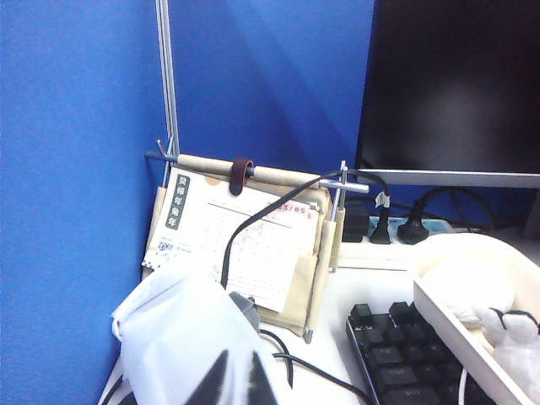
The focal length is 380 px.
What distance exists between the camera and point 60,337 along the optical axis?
0.255 meters

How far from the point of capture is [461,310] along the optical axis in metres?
0.308

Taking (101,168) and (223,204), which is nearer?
(101,168)

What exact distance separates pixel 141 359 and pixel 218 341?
5.8 cm

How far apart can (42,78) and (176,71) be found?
0.294 meters

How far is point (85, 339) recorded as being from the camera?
291mm

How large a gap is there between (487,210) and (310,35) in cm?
36.5

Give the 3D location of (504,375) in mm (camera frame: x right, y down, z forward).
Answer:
(147, 111, 247)

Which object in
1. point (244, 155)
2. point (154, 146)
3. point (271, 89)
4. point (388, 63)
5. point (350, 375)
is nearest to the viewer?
point (350, 375)

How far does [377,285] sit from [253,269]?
6.55 inches

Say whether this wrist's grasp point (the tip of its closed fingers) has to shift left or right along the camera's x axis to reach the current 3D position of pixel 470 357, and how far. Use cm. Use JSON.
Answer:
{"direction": "right", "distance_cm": 15.0}

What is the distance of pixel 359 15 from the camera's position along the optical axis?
0.481m

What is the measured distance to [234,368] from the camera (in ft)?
0.893

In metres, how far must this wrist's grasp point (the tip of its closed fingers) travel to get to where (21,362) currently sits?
0.186

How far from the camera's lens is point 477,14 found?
0.353 meters

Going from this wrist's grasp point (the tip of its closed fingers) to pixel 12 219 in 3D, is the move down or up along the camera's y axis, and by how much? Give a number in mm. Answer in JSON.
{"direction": "up", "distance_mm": 29}

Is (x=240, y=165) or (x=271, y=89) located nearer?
(x=240, y=165)

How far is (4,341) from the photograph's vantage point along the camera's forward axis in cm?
19.9

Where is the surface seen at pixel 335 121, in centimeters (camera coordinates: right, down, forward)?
(8.2, -11.6, 53.8)

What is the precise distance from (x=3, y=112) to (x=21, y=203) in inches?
1.96

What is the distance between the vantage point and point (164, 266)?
0.371 meters

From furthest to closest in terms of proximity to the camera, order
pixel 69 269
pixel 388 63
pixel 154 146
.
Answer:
1. pixel 154 146
2. pixel 388 63
3. pixel 69 269

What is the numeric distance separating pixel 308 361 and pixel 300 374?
0.057 feet

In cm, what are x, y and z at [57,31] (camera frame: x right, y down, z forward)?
(-14.2, -11.2, 24.9)

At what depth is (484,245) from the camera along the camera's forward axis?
0.361 metres

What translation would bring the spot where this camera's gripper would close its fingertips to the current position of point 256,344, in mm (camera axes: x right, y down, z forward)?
(-6, 68, 192)

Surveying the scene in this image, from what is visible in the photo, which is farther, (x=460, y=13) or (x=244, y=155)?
(x=244, y=155)
